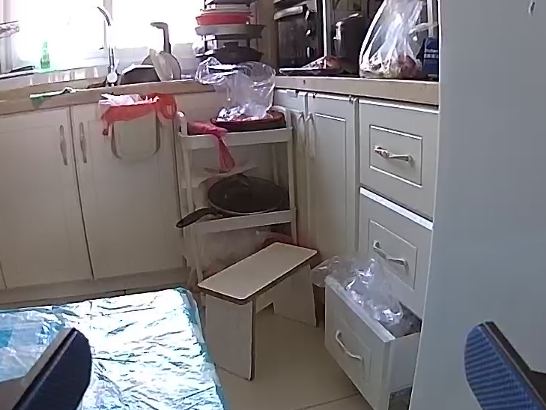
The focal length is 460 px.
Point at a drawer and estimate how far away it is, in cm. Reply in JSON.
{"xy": [397, 136], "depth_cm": 92.6}
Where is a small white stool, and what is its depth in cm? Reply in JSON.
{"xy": [276, 274], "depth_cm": 128.4}
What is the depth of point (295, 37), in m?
1.84
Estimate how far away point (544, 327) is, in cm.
42.7
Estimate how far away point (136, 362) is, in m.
0.62
